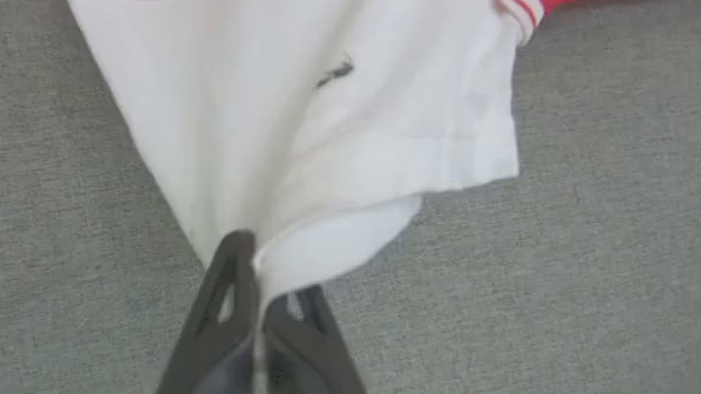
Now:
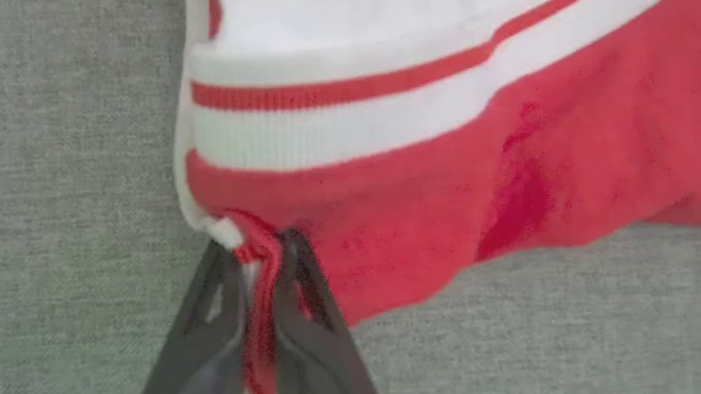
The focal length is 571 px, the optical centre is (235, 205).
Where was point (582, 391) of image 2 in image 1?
[459, 192]
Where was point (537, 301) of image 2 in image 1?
hidden
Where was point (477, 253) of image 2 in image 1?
hidden
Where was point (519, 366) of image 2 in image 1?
hidden
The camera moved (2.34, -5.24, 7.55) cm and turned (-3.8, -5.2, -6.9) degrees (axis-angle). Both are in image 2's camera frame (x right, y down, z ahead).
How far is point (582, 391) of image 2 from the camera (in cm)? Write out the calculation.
Match in image 1: (459, 192)
Lens distortion: small
Corrected for the turn = (459, 192) rotated by (3.8, 5.2, 6.9) degrees = (524, 184)
Disparity in y = 184 - 391 = -207 px
Pixels from centre = 184 - 205 = -21 px
Depth = (focal length * move down - pixels from centre * move ahead) / disparity = (571 * (-5.24) - (-21) * 7.55) / (-207) = (-2992.04 - (-158.55)) / (-207) = -2833.49 / (-207) = 13.7 cm
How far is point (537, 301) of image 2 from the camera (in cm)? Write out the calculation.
Match in image 1: hidden, so can't triangulate
Estimated depth ≈ 13.4 cm
